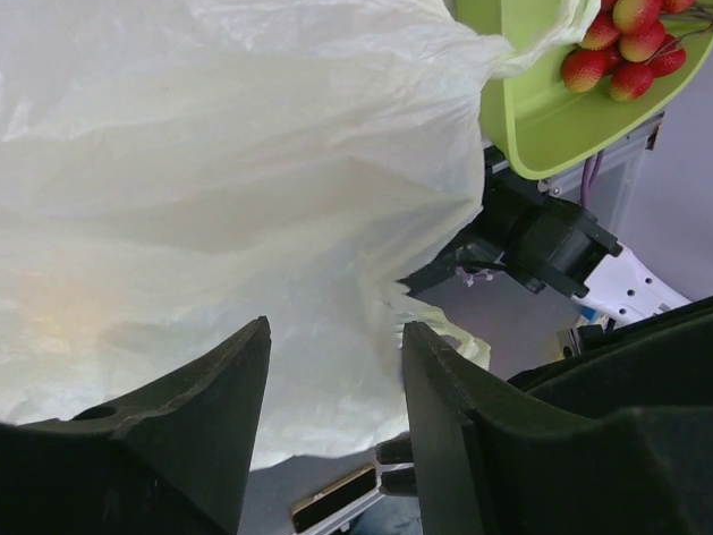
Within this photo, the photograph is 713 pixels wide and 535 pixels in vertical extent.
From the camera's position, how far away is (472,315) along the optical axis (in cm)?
62.9

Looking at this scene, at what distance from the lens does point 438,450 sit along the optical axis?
0.086m

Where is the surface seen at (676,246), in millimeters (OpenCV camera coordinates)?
(477, -31, 655)

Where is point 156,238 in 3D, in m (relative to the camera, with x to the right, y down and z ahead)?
(-0.112, -0.016, 0.248)

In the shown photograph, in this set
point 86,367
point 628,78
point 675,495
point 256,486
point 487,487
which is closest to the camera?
point 675,495

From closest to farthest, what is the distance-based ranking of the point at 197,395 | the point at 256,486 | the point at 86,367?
the point at 197,395 → the point at 86,367 → the point at 256,486

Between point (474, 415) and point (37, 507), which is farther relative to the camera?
point (474, 415)

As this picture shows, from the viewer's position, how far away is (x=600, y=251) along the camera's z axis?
0.398m

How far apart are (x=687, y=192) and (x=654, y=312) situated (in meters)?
0.326

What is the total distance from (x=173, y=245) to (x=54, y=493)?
21.7 centimetres

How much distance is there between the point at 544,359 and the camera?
33.49 inches

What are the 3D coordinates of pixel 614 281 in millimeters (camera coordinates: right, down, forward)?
(231, 13, 394)

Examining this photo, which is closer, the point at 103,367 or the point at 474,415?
the point at 474,415

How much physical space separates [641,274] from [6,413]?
0.474 metres

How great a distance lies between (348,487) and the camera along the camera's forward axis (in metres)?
0.687

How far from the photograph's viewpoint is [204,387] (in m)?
0.088

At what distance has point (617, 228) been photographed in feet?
2.352

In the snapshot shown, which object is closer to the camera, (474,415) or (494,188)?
(474,415)

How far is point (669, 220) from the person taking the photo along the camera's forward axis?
2.119 feet

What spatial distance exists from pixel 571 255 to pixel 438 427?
36.5cm

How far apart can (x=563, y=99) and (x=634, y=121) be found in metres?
0.072

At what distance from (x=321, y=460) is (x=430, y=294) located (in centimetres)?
29.3

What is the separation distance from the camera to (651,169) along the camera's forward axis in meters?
0.638
